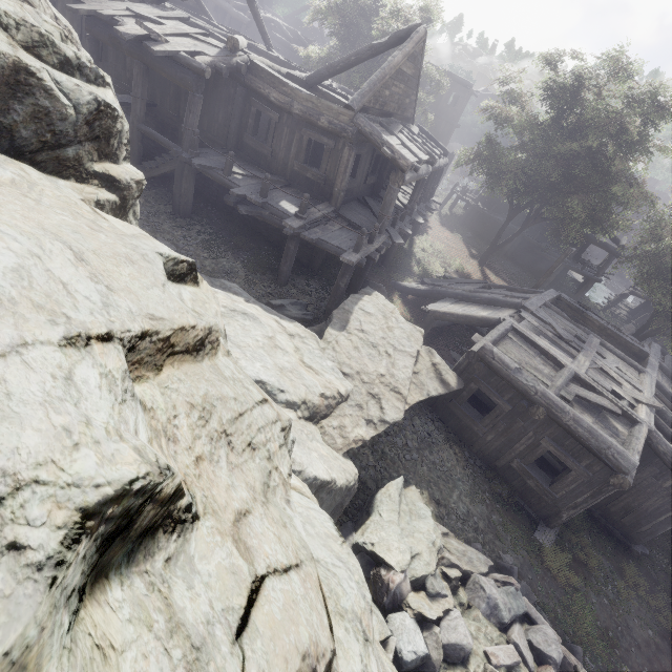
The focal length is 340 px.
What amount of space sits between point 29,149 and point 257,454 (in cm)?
446

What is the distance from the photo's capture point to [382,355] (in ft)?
29.7

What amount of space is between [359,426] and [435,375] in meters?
3.55

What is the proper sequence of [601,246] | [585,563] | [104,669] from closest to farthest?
[104,669]
[585,563]
[601,246]

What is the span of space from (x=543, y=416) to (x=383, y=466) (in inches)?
176

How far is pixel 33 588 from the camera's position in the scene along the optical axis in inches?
33.5

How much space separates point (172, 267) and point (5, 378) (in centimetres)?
272

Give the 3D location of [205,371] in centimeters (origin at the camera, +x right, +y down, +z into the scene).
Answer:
(-100, 27, 257)

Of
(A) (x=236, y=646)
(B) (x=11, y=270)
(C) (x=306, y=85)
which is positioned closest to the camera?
(A) (x=236, y=646)

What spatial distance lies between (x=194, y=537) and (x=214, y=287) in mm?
8495

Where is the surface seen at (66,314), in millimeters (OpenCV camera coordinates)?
(-1315, -105, 1641)

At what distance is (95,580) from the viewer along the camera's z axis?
45.3 inches

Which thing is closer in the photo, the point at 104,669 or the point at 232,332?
the point at 104,669

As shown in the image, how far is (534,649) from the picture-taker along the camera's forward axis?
20.8 feet

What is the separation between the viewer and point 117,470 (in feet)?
3.86

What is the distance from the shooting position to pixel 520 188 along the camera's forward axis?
64.4 ft

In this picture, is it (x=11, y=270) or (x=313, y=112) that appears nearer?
(x=11, y=270)

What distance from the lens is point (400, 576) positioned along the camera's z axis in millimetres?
5848

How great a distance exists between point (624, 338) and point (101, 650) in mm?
19027

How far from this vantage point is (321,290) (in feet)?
43.9

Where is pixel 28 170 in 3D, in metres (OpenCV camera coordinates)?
(-3.24, -1.75, 3.55)

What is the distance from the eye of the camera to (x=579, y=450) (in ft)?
28.4

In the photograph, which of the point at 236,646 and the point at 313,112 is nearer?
the point at 236,646
